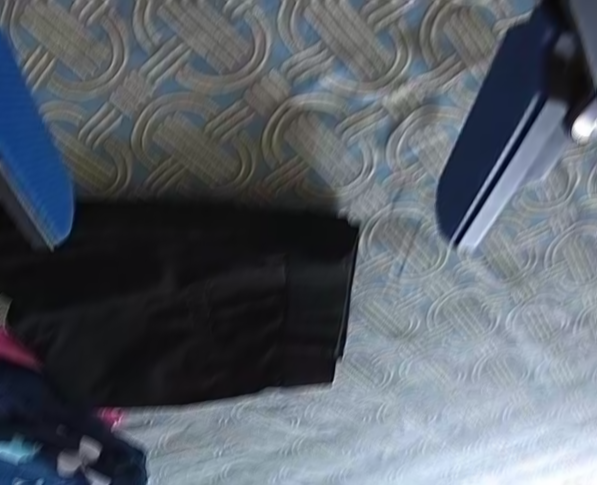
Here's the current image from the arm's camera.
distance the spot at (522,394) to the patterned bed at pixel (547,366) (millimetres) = 62
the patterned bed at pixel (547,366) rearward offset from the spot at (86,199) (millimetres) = 212
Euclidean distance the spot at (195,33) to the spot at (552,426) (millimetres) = 684
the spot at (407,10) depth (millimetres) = 302
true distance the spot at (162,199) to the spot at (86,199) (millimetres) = 55
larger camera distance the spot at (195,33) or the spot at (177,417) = spot at (177,417)
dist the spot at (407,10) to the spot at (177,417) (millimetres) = 510
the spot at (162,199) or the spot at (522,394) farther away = spot at (522,394)
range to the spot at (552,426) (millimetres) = 698
